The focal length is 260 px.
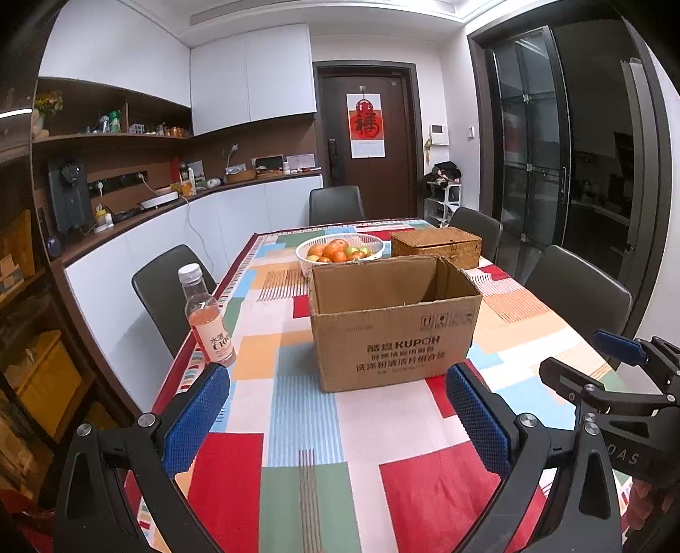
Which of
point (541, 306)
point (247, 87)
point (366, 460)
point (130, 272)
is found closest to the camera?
point (366, 460)

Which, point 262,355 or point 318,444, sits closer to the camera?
point 318,444

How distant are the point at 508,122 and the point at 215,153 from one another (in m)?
2.435

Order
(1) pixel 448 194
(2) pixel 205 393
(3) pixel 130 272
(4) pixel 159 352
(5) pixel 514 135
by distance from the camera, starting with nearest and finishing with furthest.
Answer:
(2) pixel 205 393 → (3) pixel 130 272 → (4) pixel 159 352 → (5) pixel 514 135 → (1) pixel 448 194

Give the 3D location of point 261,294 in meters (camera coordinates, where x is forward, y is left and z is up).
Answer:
(0.691, 0.212, -0.046)

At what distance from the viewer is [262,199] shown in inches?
78.95

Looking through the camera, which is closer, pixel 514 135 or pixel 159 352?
pixel 159 352

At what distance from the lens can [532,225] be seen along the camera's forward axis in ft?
4.753

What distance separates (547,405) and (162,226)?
1.613 metres

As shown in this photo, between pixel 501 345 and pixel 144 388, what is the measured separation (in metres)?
1.267

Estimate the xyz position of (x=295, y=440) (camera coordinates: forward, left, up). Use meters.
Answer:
(0.301, 0.060, -0.220)

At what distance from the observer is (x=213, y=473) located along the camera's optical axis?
24.2 centimetres

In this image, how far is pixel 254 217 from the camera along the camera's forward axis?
205.2cm

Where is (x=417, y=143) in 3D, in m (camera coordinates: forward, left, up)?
(2.225, -0.736, 1.279)

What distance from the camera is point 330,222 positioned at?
1.820m

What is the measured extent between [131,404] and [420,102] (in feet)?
9.938

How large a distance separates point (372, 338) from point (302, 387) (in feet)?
0.510

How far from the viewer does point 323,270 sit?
44.0 cm

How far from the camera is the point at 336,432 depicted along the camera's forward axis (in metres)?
0.311

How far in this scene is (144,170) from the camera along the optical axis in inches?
57.24

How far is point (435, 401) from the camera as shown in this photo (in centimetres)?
34.1

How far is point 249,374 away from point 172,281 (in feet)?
2.021
